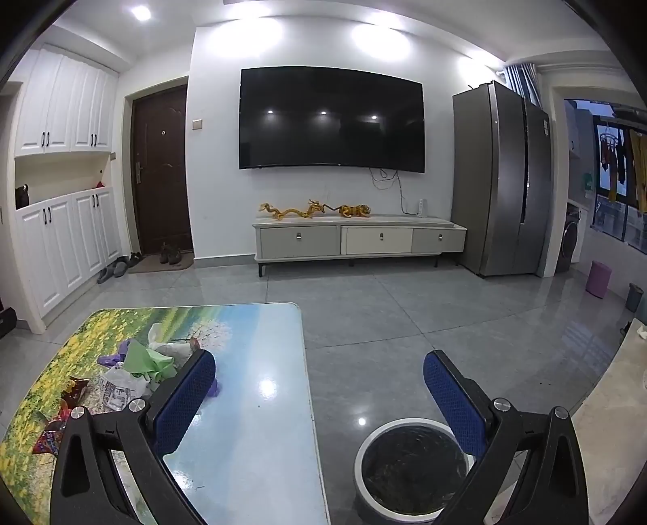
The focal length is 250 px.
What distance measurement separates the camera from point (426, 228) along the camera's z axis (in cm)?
192.6

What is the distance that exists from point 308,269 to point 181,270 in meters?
1.17

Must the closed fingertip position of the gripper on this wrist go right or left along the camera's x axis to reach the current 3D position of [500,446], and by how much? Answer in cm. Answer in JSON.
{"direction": "right", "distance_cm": 5.3}

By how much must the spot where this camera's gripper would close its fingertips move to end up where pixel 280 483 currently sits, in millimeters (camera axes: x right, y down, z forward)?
(-42, 175, 65)

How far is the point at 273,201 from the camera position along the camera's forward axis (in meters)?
1.94

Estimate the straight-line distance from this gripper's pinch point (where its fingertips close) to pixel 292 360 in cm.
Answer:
27.2

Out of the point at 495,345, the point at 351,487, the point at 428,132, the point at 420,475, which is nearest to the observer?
the point at 420,475

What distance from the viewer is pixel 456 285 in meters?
1.76

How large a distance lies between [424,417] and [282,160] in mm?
1875

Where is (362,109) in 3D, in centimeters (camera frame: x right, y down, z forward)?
(35.0, -140.0, 165.7)

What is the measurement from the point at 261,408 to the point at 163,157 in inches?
114.61

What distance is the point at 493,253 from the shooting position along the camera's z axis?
175.5 cm

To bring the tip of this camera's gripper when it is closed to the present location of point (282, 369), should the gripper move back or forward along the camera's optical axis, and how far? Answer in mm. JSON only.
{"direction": "forward", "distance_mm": 233}

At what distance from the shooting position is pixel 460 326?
1.25 meters

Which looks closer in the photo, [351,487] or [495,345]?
[351,487]

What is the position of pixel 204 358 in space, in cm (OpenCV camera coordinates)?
(-5.4, 3.6, 10.4)

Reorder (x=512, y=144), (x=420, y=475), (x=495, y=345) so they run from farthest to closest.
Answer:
(x=512, y=144) → (x=495, y=345) → (x=420, y=475)

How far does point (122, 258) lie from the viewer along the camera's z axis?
7.086ft

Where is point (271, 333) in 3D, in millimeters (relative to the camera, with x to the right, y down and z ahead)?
(-89, 97, 448)

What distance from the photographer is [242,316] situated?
498 mm

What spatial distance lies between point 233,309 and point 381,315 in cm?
102.4

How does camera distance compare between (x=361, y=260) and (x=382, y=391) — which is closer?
(x=382, y=391)

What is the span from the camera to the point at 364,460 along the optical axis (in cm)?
40.3

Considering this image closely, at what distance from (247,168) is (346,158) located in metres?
0.79

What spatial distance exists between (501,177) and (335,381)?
194.7cm

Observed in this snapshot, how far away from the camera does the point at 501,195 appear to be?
1.54 m

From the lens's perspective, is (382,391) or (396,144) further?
(396,144)
